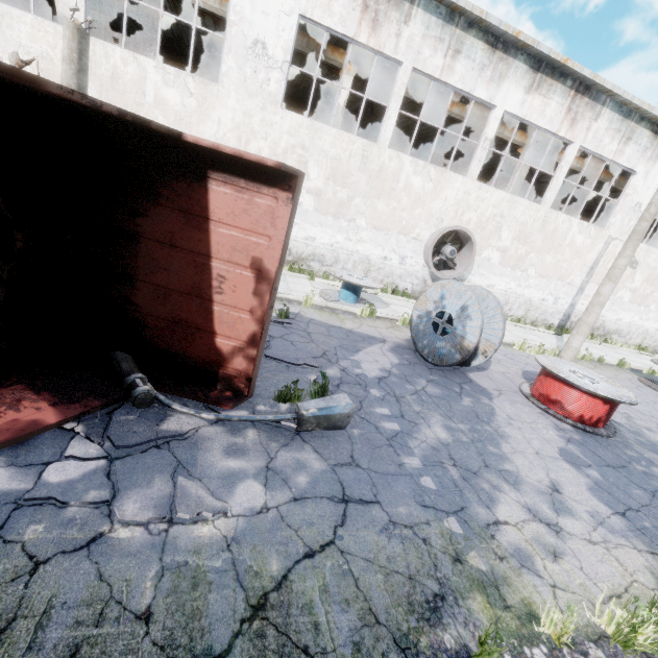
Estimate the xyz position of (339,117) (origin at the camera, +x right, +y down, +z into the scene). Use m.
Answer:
(0.44, -9.08, 14.26)

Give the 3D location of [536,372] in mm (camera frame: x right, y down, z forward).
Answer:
(6261, 1318, 10118)

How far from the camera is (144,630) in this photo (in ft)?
7.30

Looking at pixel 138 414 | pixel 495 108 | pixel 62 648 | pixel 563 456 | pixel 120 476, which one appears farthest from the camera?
pixel 495 108

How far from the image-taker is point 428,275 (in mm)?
14972

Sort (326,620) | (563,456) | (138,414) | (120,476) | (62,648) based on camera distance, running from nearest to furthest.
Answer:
(62,648)
(326,620)
(120,476)
(138,414)
(563,456)

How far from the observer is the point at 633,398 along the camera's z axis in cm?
724

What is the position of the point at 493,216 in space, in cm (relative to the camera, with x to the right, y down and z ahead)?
(715, -490, 1451)

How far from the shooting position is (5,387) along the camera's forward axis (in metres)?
3.64

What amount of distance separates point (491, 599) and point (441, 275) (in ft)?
41.7

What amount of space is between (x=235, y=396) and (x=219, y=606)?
8.14ft

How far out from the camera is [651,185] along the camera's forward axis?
615 inches

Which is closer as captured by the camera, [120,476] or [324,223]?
[120,476]

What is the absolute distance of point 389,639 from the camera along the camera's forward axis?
2577 millimetres

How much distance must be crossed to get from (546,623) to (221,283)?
185 inches

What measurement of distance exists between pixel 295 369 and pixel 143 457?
9.82ft

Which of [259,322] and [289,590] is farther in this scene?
[259,322]

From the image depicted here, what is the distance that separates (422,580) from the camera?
122 inches

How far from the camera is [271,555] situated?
2.91 meters

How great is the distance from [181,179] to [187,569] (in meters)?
3.82

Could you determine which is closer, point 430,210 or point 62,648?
point 62,648

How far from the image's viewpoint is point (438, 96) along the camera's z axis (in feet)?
48.5

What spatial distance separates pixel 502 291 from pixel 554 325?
370 centimetres
